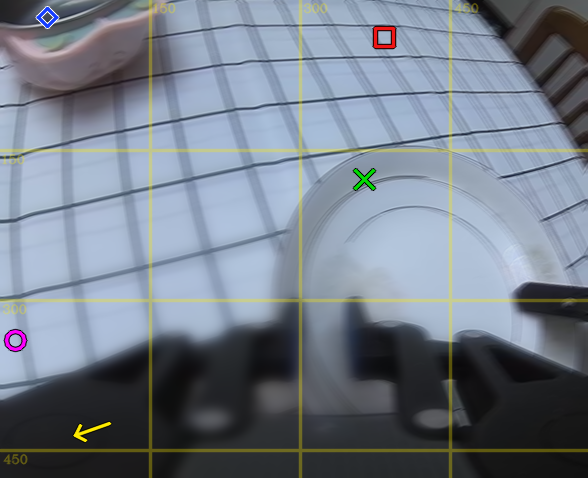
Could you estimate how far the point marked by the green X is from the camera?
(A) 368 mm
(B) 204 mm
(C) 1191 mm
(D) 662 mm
(B) 204 mm

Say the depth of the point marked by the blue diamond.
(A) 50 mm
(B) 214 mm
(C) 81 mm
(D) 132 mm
(B) 214 mm

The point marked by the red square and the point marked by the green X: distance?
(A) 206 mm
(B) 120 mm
(A) 206 mm

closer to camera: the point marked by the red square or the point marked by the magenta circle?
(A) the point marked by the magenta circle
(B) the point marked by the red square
(A) the point marked by the magenta circle

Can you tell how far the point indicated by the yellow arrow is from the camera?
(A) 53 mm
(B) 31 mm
(A) 53 mm

